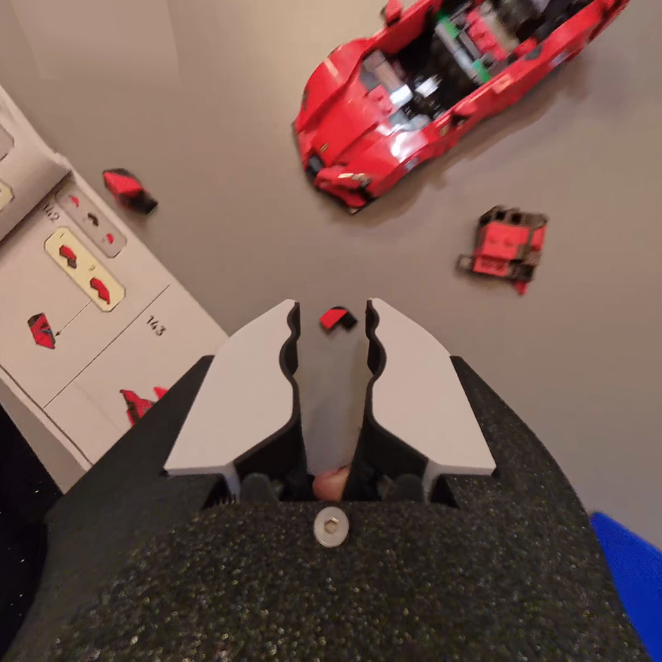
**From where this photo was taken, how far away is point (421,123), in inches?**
The depth is 6 in.

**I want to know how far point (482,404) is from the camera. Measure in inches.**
It's about 3 in away.

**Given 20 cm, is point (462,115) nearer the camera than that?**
Yes

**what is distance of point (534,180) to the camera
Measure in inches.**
Around 6 in.

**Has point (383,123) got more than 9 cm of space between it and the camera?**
Yes

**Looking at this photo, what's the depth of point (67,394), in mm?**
Roughly 191 mm from the viewpoint.

